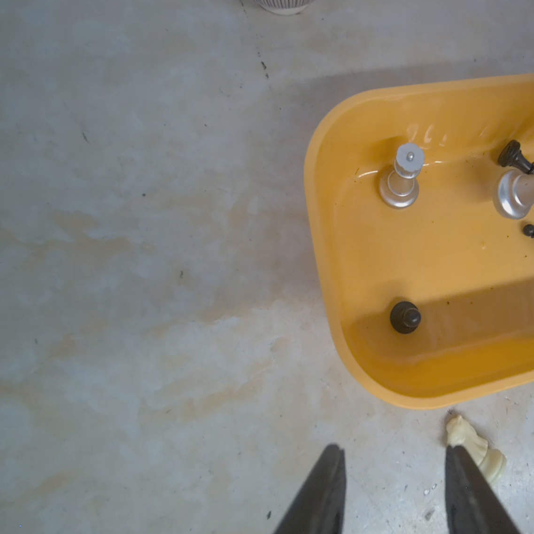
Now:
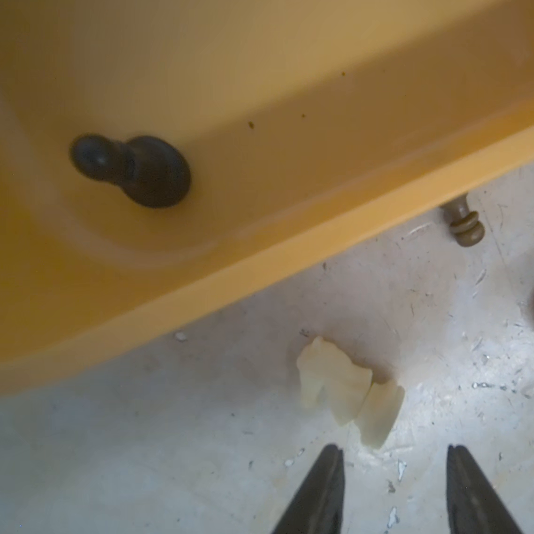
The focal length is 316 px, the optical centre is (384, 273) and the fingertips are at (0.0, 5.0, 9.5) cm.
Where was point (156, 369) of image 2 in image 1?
[372, 416]
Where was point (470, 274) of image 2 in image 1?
out of view
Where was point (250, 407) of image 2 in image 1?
[413, 450]
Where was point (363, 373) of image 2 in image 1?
[483, 441]
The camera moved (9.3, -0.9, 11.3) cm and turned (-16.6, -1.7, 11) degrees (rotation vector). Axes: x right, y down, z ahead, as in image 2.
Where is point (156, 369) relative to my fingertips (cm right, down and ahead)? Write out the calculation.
Match in image 1: (372, 416)
Lens distortion: small
With the camera's turn undone = (372, 416) rotated by (16.6, 1.7, -11) degrees = (399, 315)
Disparity in x = 399 - 156 = 243 px
Pixels from centre = 399 - 384 = 15 px
Depth = (focal length * move right - pixels from centre * move ahead) / disparity = (316 * 9.3 - 15 * 11.3) / 243 = (2938.8 - 169.5) / 243 = 2769.3 / 243 = 11.4 cm
Right of the camera: about -8.3 cm
Down from the camera: about 3.2 cm
Offset = (right, down, depth) - fingertips = (-8.3, 3.2, 11.4) - (0.0, 5.0, 9.5) = (-8.3, -1.8, 1.9) cm
Is that point where the fingertips would close? no
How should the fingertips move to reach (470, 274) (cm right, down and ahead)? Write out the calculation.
Match in image 1: out of view, so can't triangulate
Estimated depth: about 12.8 cm
Right of the camera = (x - centre x) * depth / focal length = (470 - 384) * 12.8 / 316 = 3.5 cm
Down from the camera = (y - centre y) * depth / focal length = (274 - 273) * 12.8 / 316 = 0.0 cm
Offset = (right, down, depth) - fingertips = (3.5, 0.0, 12.8) - (0.0, 5.0, 9.5) = (3.5, -5.0, 3.3) cm
Is that point where the fingertips would close? no
